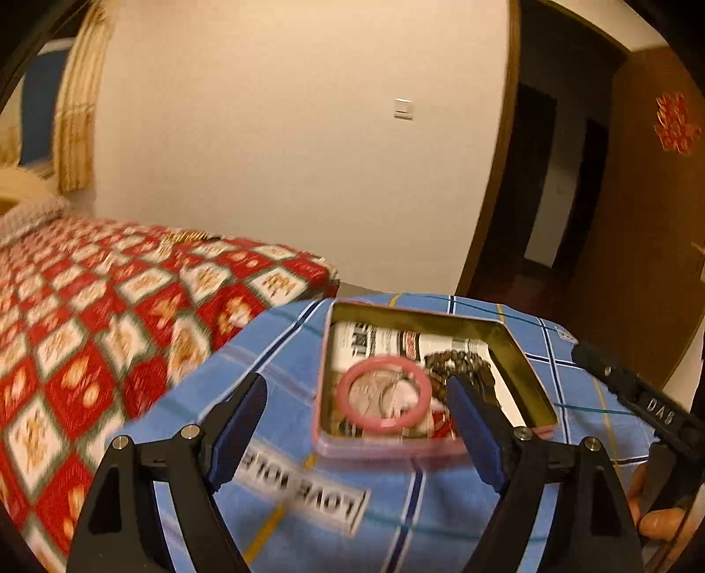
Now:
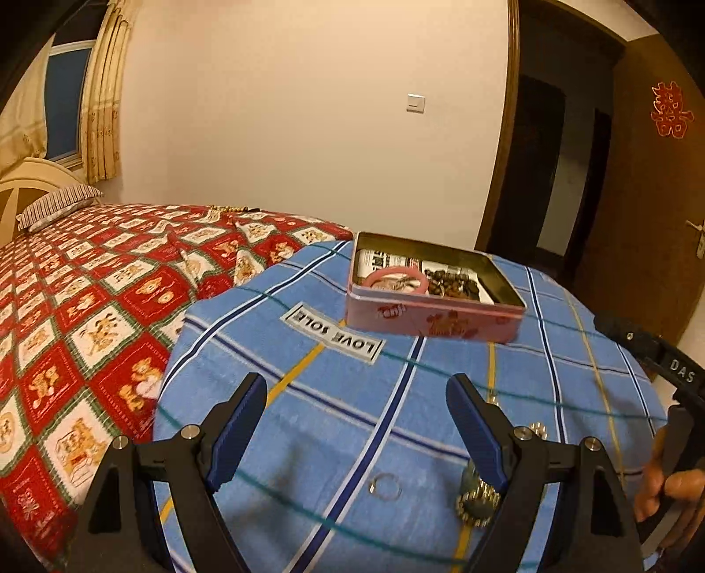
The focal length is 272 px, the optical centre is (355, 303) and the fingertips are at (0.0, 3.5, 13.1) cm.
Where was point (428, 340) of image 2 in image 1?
[429, 479]
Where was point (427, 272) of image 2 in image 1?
[427, 361]
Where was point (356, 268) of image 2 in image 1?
[330, 354]
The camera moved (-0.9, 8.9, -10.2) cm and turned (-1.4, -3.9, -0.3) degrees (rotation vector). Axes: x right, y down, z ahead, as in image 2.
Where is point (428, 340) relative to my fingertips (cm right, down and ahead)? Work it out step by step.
Same point in image 1: (429, 479)
Lens distortion: too large to triangulate
Depth by eye ≈ 26.4 cm
Right of the camera ≈ 7.4 cm
Down from the camera ≈ 3.7 cm
From the fingertips = (right, down, depth) - fingertips = (7.4, 3.7, 26.4) - (0.0, 3.5, 13.1) = (7.4, 0.2, 13.3) cm
Is that point where the fingertips would close? no
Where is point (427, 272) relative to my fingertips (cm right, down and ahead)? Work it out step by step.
Same point in image 1: (427, 361)
Lens distortion: small
Corrected for the turn = (427, 361) rotated by (1.4, 3.9, 0.3) degrees = (446, 356)
Disparity in y = 356 - 272 = 84 px
Pixels from centre = 356 - 303 = 53 px
Depth = (focal length × move down - pixels from centre × move ahead) / disparity = (272 × 8.9 - 53 × (-10.2)) / 84 = (2420.8 - (-540.6)) / 84 = 2961.4 / 84 = 35.3 cm
Right of the camera ≈ 9.6 cm
Down from the camera ≈ -4.2 cm
From the fingertips = (right, down, depth) - fingertips = (9.6, -4.2, 35.3) - (0.0, 3.5, 13.1) = (9.6, -7.7, 22.2) cm
Is that point where the fingertips would close? no
